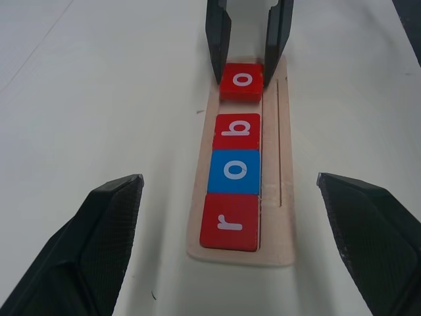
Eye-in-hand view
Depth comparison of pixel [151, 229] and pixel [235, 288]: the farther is pixel [151, 229].
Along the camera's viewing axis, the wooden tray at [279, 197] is 14.7 cm out.
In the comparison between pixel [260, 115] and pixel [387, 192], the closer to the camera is pixel [387, 192].
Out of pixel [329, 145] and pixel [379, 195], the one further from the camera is pixel [329, 145].
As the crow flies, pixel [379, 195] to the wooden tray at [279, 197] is 7.4 cm.
